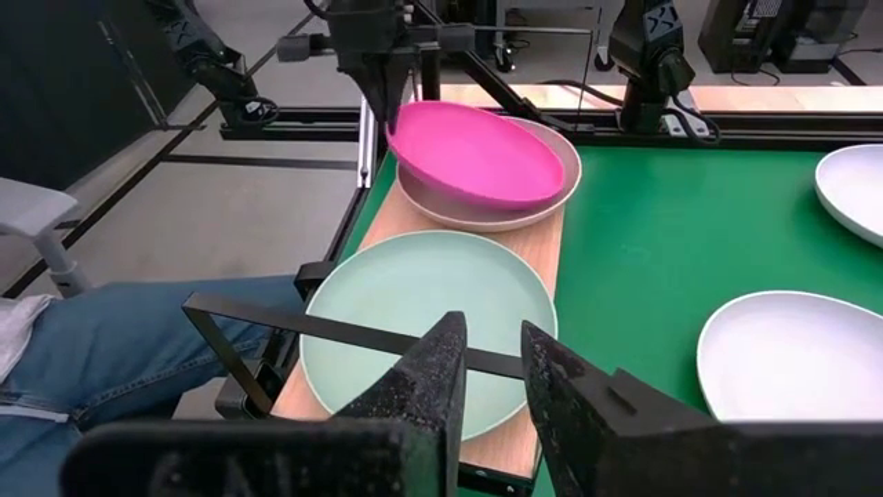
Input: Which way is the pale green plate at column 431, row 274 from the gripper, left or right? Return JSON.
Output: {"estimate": "left"}
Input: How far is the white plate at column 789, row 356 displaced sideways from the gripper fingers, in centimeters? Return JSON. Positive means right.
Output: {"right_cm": 27.8}
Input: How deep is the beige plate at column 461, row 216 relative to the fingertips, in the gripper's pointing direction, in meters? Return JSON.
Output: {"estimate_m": 0.336}
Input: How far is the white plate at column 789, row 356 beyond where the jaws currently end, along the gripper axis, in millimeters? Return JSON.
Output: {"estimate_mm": 219}
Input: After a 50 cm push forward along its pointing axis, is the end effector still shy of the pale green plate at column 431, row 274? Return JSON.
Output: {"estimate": false}
